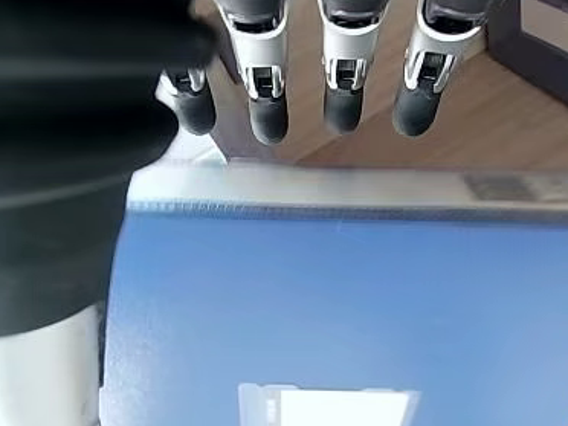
* **closest to lens, the spot at pixel [194, 37] or the spot at pixel [344, 60]:** spot at pixel [194, 37]
* **the spot at pixel [336, 9]-the spot at pixel [156, 80] closer to camera:** spot at pixel [156, 80]
* **lens-to-spot at pixel [14, 345] distance (inches):** 3
* **depth to the spot at pixel [6, 385] (inches):** 3
* **Euclidean distance the spot at pixel [14, 345] to the spot at pixel [187, 38] (inches):** 2
* **the spot at pixel [336, 9] → the spot at pixel [156, 80] length (inches):** 4
* **Euclidean distance the spot at pixel [194, 37] to the spot at pixel [6, 385] (inches):** 2
